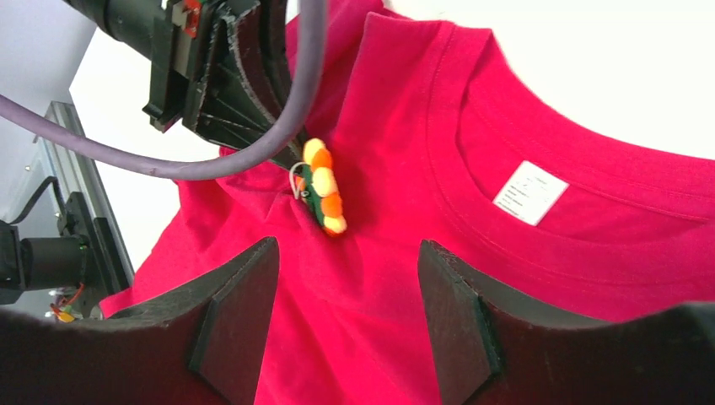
the red cloth at (430, 121) forward offset from the jaw tips along the tool axis (metres): 0.103
the white label at (532, 190) ahead of fingertips along the approach axis (metres): 0.047
the white label at (532, 190) side-to-side offset relative to the gripper (metres): right 0.098
the red cloth at (430, 121) side relative to gripper (left/right): right
